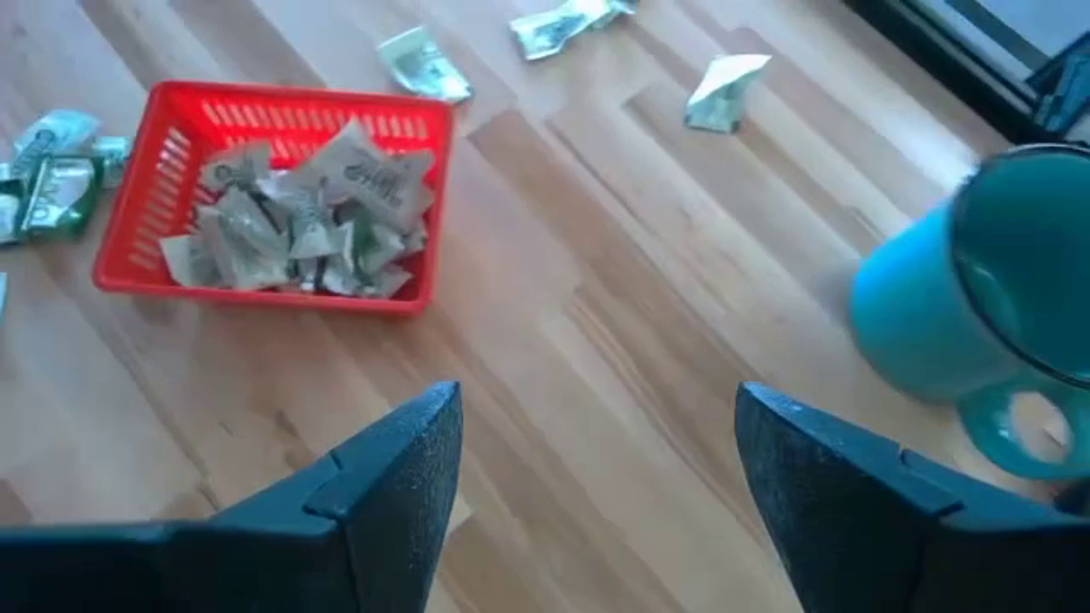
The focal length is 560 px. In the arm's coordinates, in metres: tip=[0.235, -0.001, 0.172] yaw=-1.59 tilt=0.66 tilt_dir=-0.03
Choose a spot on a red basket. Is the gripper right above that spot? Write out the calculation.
Red basket: pixel (201, 116)
Spot straight below the gripper: (571, 452)
Error right in the picture ≈ -0.200 m
Error up in the picture ≈ 0.170 m
Picture right, in the arm's axes = (cos(yaw), sin(yaw)) = (cos(-1.59), sin(-1.59)) = (-0.019, -1.000)
Picture up, in the arm's axes = (-sin(yaw), cos(yaw)) = (1.000, -0.019)
Move = error right × picture right + error up × picture up = -0.200 × (-0.019, -1.000) + 0.170 × (1.000, -0.019) = (0.174, 0.197) m
Goal = tip + move = (0.235, -0.001) + (0.174, 0.197) = (0.409, 0.196) m
Length of the move = √(0.174² + 0.197²) = 0.263 m
Lined up (within 0.02 m)? 0.263 ≥ 0.02, so no
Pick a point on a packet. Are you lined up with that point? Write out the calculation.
Packet: pixel (421, 68)
Spot straight below the gripper: (571, 452)
Error right in the picture ≈ -0.097 m
Error up in the picture ≈ 0.238 m
Picture right, in the arm's axes = (cos(yaw), sin(yaw)) = (cos(-1.59), sin(-1.59)) = (-0.019, -1.000)
Picture up, in the arm's axes = (-sin(yaw), cos(yaw)) = (1.000, -0.019)
Move = error right × picture right + error up × picture up = -0.097 × (-0.019, -1.000) + 0.238 × (1.000, -0.019) = (0.240, 0.092) m
Goal = tip + move = (0.235, -0.001) + (0.240, 0.092) = (0.475, 0.091) m
Length of the move = √(0.240² + 0.092²) = 0.257 m
Lined up (within 0.02 m)? 0.257 ≥ 0.02, so no
